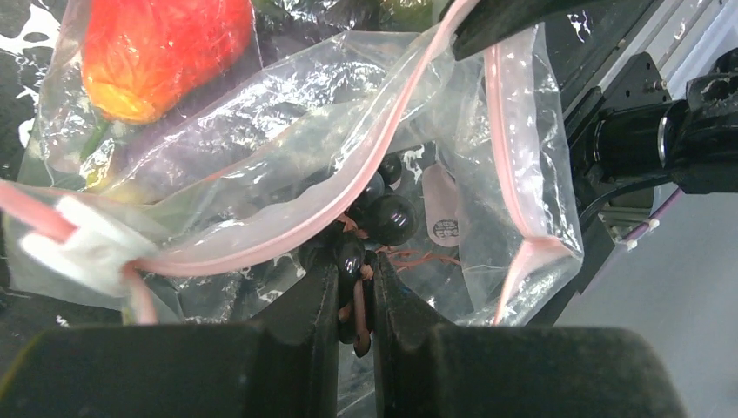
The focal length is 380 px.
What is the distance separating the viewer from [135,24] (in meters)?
0.149

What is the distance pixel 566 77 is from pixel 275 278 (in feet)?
0.985

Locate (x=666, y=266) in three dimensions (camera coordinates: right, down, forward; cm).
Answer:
(33.0, 5.9, 40.3)

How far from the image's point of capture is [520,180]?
130 mm

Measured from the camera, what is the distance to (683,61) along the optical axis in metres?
0.394

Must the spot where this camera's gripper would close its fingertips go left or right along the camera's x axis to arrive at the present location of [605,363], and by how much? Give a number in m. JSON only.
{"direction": "right", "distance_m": 0.023}

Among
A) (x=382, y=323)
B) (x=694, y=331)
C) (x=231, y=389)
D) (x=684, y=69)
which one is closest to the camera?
(x=231, y=389)

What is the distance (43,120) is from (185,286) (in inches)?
4.35

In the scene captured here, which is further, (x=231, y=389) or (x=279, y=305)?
(x=279, y=305)

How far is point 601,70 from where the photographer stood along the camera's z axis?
13.73 inches

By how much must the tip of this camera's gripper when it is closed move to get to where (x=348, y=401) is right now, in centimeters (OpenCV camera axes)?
(-0.7, 11.6, 11.6)

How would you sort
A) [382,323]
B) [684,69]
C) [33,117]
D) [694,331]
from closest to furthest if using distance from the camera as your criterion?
1. [382,323]
2. [33,117]
3. [684,69]
4. [694,331]

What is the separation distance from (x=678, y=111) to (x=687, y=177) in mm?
54

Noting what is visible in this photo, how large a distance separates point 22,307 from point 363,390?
0.207 m

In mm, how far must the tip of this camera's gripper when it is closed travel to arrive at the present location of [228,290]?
114

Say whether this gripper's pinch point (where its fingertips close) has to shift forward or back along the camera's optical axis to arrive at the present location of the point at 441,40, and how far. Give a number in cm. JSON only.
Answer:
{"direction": "back", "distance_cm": 3.6}

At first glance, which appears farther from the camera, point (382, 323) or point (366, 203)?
point (366, 203)

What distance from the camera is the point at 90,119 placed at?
0.193m

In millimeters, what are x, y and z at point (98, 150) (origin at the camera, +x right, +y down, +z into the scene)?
(-138, -33, 195)

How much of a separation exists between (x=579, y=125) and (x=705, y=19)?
9.15 inches

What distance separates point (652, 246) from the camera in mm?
391

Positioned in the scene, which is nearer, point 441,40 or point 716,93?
point 441,40

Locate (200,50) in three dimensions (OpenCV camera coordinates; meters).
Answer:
(-0.069, -0.069, 0.158)

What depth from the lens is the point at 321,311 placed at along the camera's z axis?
3.36 inches

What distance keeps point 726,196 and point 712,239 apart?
5.6 cm

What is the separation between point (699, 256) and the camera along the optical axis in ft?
1.404

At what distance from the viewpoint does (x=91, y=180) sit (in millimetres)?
194
